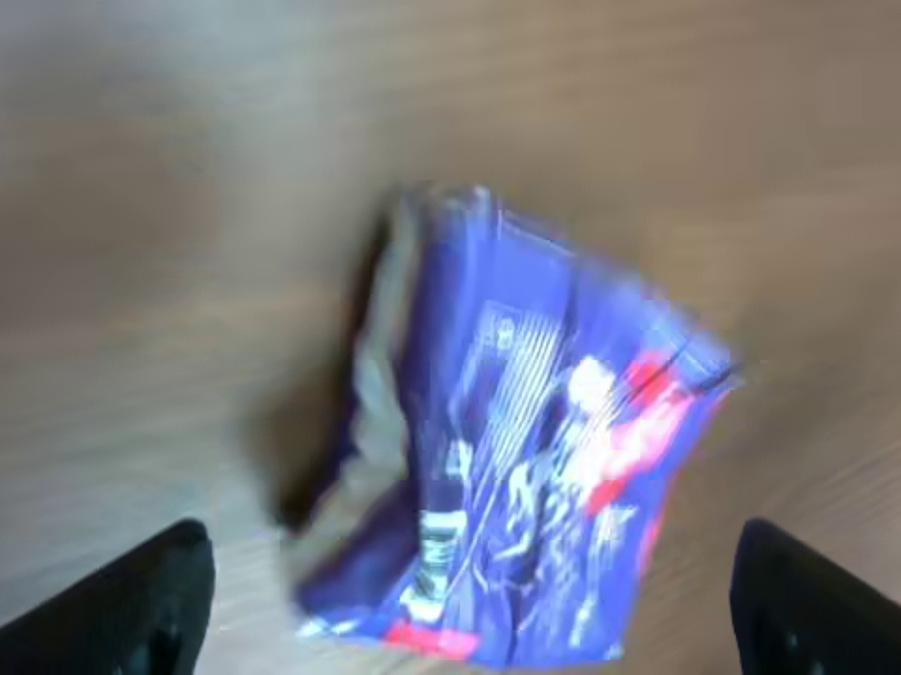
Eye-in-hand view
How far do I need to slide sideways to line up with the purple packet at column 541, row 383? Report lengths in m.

right by 0.018 meters

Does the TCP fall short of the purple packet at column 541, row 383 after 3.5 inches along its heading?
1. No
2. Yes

1. No

